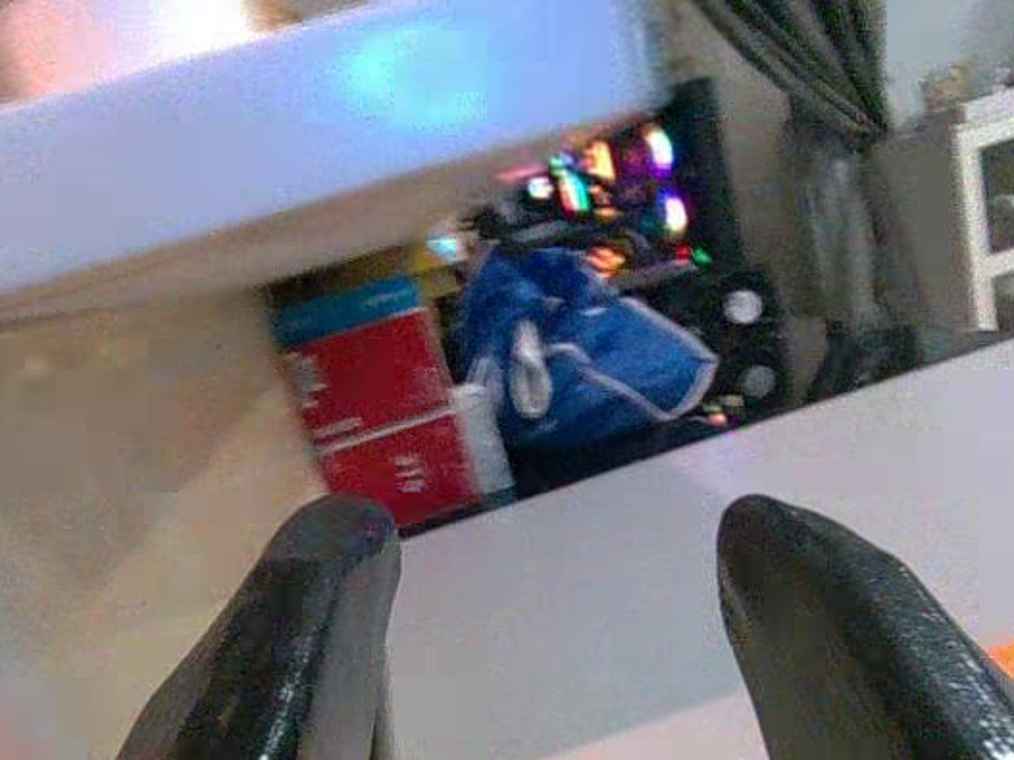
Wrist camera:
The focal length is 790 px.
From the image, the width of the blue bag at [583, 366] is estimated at 25.6 cm.
